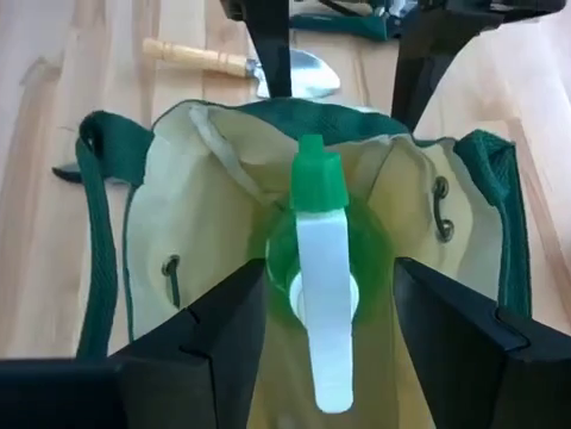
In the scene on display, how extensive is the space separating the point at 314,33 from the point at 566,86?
0.222 meters

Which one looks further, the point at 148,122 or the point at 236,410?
the point at 148,122

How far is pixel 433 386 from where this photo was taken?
8.3cm

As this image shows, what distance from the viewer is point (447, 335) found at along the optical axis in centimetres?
7.6

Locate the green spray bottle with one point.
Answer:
[321, 197]

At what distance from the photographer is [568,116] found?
0.994 feet

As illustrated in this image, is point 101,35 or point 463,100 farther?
point 101,35

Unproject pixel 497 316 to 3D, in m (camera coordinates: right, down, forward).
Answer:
(0.040, 0.019, 0.070)

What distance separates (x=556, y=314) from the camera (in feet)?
0.836

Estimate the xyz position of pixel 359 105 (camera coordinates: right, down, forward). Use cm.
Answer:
(6.3, -9.2, 32.5)

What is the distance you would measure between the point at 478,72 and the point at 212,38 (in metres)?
0.242

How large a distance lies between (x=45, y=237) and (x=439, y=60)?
30.7cm

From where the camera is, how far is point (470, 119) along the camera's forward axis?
1.018 ft

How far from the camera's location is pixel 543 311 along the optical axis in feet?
0.840

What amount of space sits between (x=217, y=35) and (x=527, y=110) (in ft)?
0.926

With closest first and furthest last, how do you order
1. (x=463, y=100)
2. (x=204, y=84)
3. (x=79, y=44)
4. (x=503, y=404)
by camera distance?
(x=503, y=404)
(x=463, y=100)
(x=204, y=84)
(x=79, y=44)

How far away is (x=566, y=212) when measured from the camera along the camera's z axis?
27.7 cm

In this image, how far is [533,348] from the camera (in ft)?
0.193
